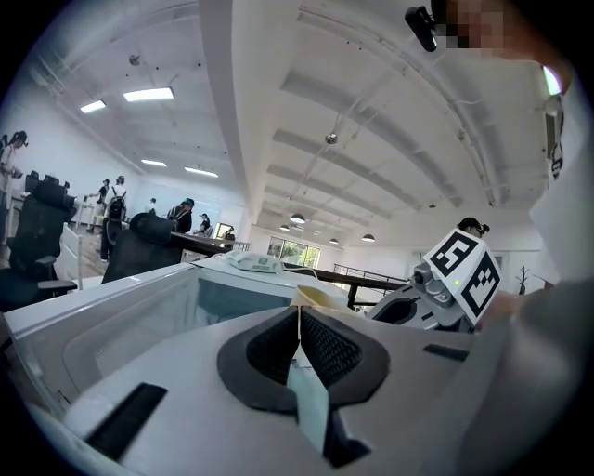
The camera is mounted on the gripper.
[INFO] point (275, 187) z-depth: 5.5 meters.
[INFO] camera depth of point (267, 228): 6.3 meters.
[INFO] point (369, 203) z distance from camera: 5.2 meters.
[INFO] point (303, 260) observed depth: 6.3 meters.
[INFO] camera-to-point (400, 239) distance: 5.0 meters.
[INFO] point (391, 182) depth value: 3.7 meters.
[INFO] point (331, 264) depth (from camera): 6.4 meters.
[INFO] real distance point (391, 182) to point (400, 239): 2.6 meters.
